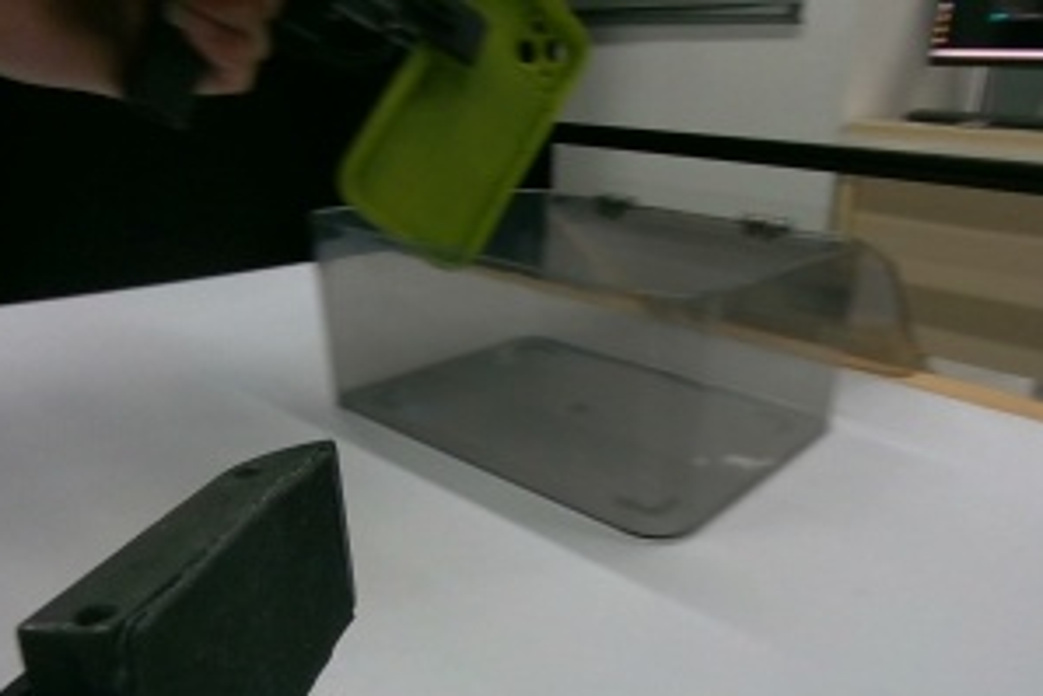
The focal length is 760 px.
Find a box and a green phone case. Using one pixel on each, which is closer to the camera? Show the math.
Box: at (607, 361), depth ≈ 27.6 cm
Green phone case: at (446, 145), depth ≈ 37.3 cm
Depths: 27.6 < 37.3
Answer: box
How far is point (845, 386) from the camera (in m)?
0.462
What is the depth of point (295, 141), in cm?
109.6
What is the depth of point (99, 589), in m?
0.060
